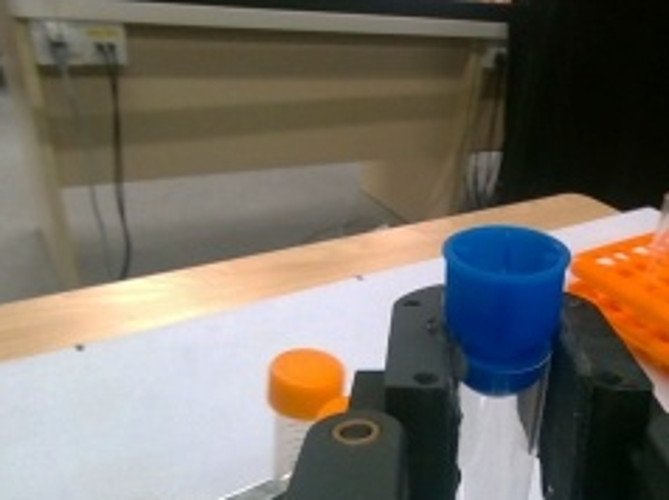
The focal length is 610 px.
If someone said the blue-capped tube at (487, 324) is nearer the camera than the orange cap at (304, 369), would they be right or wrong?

Right.

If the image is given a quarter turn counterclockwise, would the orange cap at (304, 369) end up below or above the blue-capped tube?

Below.

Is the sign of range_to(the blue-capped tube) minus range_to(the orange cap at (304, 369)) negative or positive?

Negative.

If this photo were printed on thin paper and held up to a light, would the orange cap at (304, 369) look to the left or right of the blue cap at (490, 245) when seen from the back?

Right.

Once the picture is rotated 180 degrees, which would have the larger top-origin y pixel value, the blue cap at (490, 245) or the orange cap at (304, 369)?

The blue cap.

